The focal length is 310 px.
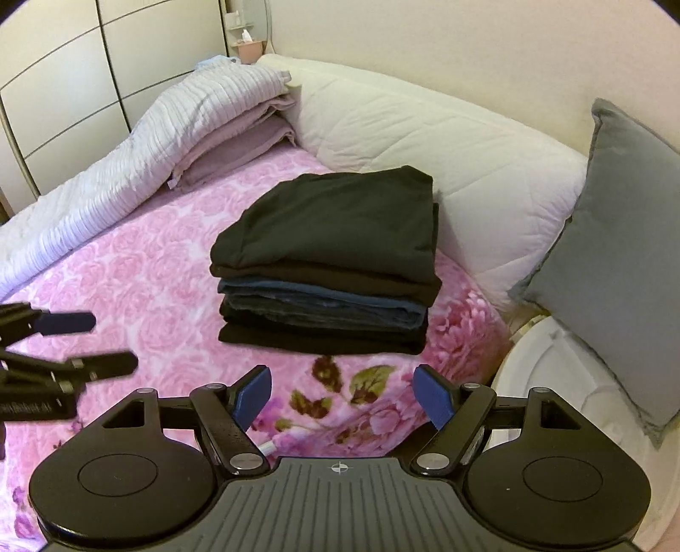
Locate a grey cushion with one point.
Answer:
(616,238)

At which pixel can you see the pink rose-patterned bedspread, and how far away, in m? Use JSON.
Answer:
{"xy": [140, 289], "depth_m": 0.631}

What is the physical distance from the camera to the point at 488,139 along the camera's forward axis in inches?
18.83

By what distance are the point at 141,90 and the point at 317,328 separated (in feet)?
7.46

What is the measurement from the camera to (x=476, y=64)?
53.2 centimetres

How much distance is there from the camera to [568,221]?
0.42 m

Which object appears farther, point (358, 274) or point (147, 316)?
point (147, 316)

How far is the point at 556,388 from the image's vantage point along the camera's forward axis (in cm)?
38.0

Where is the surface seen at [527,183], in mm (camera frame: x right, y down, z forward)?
(330, -179, 433)

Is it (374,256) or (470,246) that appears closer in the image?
(374,256)

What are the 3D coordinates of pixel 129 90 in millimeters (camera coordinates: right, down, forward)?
(-1449, -1409, 1528)

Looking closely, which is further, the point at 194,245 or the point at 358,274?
the point at 194,245

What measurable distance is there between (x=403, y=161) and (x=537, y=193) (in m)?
0.30

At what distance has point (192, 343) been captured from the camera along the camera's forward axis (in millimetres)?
521

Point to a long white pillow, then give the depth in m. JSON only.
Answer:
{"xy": [425, 136], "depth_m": 0.573}

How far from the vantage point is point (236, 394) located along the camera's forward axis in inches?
3.54

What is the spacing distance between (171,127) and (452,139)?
0.79 m

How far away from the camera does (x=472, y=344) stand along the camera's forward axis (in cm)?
51.4

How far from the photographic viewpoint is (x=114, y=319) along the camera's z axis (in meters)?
0.58

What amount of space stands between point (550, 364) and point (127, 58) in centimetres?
270.0
